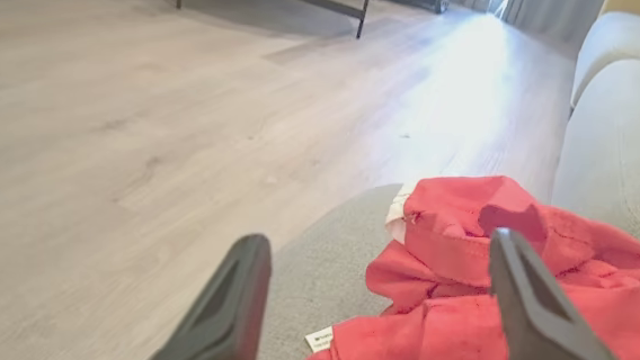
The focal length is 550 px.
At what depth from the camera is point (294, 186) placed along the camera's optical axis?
117.6cm

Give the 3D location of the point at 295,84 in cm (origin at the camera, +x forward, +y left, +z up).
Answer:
(168.5, 6.9, 28.5)

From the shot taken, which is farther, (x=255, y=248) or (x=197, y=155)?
(x=197, y=155)

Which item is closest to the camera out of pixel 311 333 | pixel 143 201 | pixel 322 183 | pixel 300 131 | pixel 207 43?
pixel 311 333

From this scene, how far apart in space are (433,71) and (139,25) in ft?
3.52

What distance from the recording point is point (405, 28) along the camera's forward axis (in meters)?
2.67

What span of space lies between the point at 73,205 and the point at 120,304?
262 mm

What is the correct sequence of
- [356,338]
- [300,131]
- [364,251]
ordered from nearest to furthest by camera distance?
[356,338] < [364,251] < [300,131]

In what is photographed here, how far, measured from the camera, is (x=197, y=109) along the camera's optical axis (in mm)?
1404

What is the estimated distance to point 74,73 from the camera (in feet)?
4.74

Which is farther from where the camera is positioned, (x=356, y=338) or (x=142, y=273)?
(x=142, y=273)

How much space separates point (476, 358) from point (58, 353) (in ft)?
2.23

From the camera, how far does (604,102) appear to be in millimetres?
1132

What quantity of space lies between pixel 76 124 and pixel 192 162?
0.886 feet

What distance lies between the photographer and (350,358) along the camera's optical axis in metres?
0.22

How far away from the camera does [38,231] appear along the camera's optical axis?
0.90 m

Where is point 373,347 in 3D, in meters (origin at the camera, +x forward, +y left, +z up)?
(0.222, -0.022, -0.069)

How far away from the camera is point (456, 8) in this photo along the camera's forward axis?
11.497ft

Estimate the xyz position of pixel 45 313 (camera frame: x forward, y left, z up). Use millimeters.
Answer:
(766, 367, -181)

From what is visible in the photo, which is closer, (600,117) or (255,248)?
(255,248)

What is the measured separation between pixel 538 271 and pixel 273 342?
0.24 meters

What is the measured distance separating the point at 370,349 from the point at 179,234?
0.78 m

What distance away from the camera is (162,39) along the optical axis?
1.79 meters
